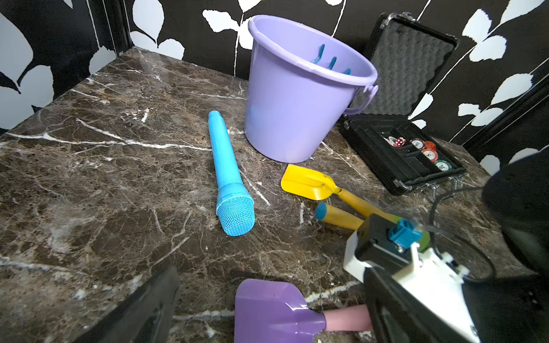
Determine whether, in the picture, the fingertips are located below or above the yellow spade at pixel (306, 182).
below
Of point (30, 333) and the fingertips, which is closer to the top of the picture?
the fingertips
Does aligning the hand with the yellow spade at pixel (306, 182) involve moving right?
yep
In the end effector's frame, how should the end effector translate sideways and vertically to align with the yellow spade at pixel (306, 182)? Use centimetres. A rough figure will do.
right by 6 cm / down by 8 cm
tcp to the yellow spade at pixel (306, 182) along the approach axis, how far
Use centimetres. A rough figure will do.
21 cm
